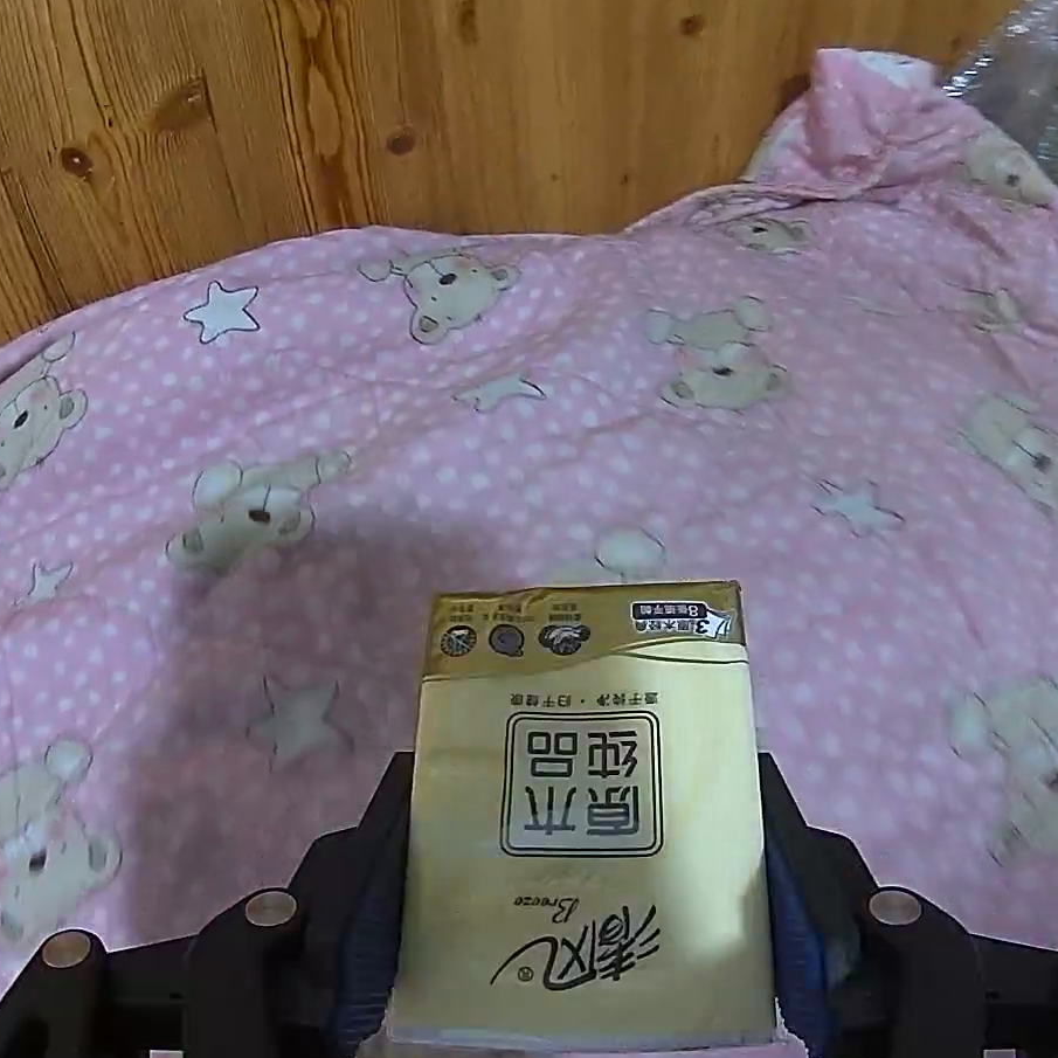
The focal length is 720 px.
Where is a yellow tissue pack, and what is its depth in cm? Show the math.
Pixel: (583, 855)
Edge pixels: (410, 822), (760, 814)
Size in the image = sqrt((760 - 410)^2 + (822 - 814)^2) = 350 px
Actual size ≈ 5.0 cm
Depth = focal length * actual size / size in the image = 720 * 5.0 / 350 = 10.3 cm
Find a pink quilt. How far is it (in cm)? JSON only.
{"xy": [57, 633], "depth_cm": 18.4}
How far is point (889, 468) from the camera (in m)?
0.229
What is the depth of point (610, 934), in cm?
8.8
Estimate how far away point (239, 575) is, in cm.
19.9
